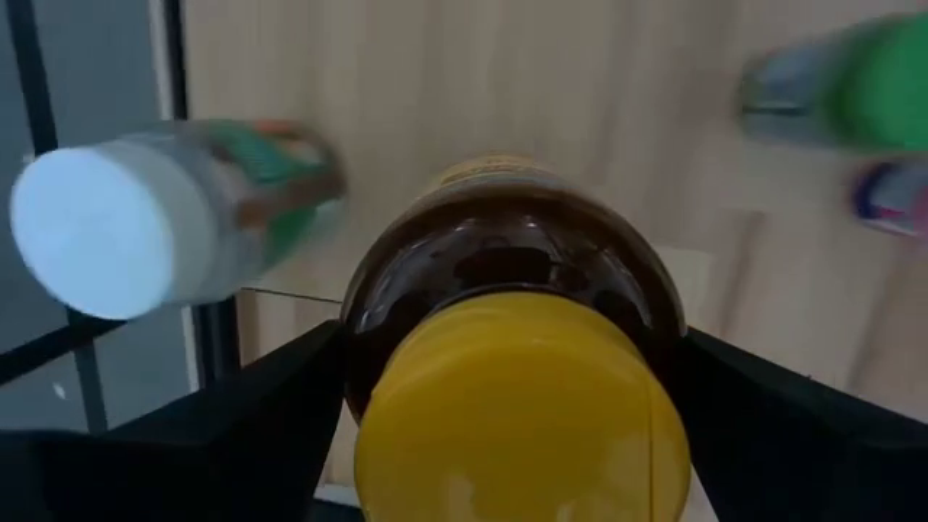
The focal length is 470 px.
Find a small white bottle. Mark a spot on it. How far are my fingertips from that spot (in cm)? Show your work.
Where the fingertips would meet: at (510, 347), depth ~ 11.0 cm
Small white bottle: at (160, 215), depth ~ 12.4 cm
Ahead = object depth - fingertip depth = 12.4 - 11.0 = 1.4 cm
Right of the fingertips ~ -9.2 cm
Down from the fingertips ~ -3.2 cm
Straight-line distance = sqrt(ahead**2 + right**2 + down**2) = sqrt(1.4**2 + (-9.2)**2 + (-3.2)**2) = 9.8 cm
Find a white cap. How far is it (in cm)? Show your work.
Location: (110, 212)
Edge pixels: (89, 146), (142, 313)
Size in the image = sqrt((142 - 89)**2 + (313 - 146)**2) = 175 px
Physical size ~ 4.4 cm
Distance from the camera = focal length * physical size / size in the image = 470 * 4.4 / 175 = 11.8 cm
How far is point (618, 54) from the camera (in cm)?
23.7
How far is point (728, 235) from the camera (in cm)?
25.7
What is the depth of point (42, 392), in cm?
140.4
